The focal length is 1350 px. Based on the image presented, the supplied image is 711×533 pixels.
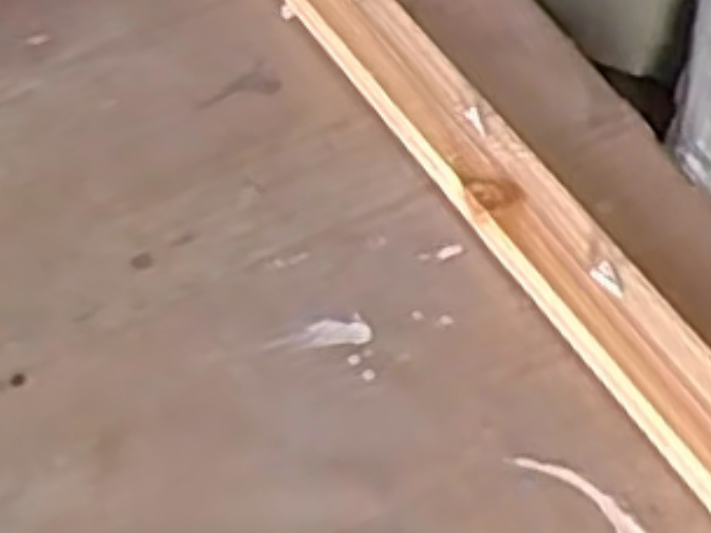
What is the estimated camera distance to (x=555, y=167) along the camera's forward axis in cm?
39.7

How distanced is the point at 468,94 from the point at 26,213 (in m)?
0.13

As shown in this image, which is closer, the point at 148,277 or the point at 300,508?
the point at 300,508

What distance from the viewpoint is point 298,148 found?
16.06 inches

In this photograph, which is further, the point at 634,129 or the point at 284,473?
the point at 634,129

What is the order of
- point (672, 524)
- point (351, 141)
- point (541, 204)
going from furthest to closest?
point (351, 141), point (541, 204), point (672, 524)

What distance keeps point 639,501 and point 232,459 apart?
0.10 metres

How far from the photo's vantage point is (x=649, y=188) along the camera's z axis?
399 mm

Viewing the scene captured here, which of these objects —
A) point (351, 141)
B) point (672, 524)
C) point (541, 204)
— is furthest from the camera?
point (351, 141)

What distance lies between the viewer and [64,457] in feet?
1.16

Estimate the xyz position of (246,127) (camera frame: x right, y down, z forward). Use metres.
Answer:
(-0.033, -0.043, 0.412)

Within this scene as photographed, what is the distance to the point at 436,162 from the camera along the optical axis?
387 millimetres

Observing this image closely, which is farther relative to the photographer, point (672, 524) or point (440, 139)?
point (440, 139)

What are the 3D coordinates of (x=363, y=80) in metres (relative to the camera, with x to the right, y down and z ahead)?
(0.002, -0.056, 0.407)

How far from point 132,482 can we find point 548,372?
4.43 inches

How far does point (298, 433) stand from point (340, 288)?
46 millimetres

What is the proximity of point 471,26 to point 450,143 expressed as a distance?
6.4cm

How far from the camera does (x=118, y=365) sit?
365 millimetres

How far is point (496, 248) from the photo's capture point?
37.6 cm

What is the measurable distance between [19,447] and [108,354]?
1.32 inches

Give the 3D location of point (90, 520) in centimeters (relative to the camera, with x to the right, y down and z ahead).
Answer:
(-6.6, 6.3, 34.2)

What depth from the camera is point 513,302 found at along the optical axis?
0.37 m

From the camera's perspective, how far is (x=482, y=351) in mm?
365
